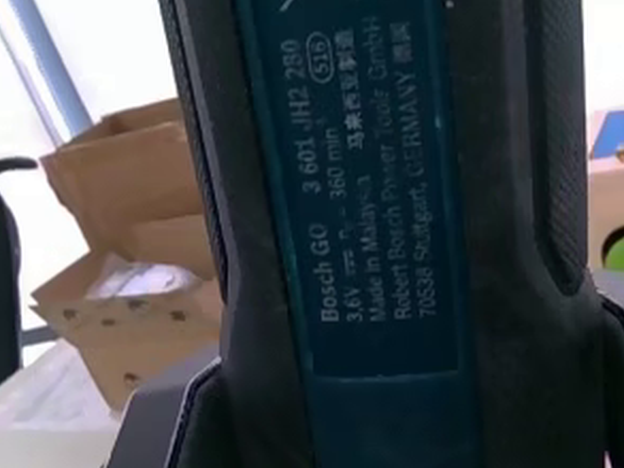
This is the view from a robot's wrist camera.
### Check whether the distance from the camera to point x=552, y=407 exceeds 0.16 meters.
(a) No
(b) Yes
a

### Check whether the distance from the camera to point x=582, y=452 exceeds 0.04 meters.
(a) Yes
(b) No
a

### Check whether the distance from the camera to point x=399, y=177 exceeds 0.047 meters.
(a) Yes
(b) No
a

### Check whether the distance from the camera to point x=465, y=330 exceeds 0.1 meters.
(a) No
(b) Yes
a

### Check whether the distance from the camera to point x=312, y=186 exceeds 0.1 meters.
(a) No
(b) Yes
a

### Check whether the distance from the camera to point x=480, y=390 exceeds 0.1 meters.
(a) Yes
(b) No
b

